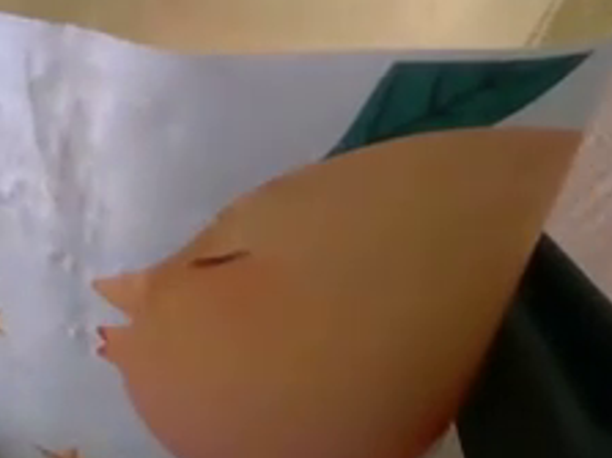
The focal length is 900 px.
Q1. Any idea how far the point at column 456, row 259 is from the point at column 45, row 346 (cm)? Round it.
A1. Around 3 cm.

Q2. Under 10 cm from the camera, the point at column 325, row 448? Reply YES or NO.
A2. YES

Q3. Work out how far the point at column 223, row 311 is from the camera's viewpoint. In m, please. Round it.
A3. 0.07 m or so.

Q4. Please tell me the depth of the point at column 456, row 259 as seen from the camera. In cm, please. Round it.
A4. Estimated at 7 cm.

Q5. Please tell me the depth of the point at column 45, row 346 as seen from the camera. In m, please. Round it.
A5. It's about 0.07 m away.

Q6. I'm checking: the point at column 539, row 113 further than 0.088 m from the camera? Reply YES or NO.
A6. NO

